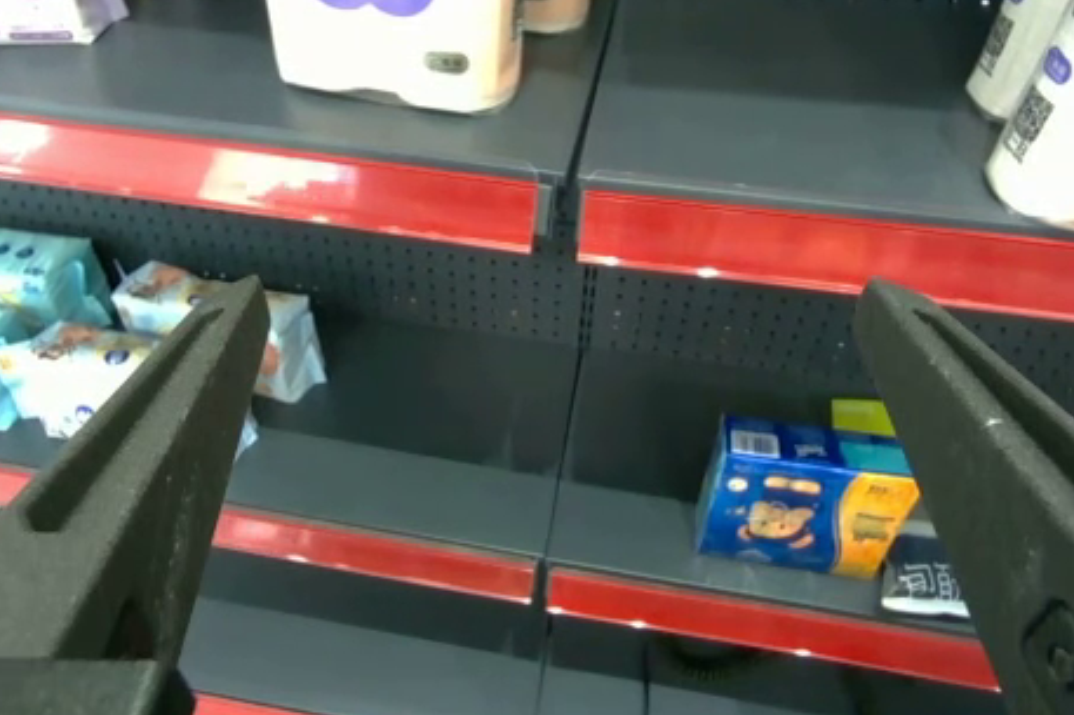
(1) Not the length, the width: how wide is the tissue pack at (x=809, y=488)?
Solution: approx. 16.1 centimetres
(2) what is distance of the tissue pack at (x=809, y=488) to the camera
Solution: approx. 61.1 centimetres
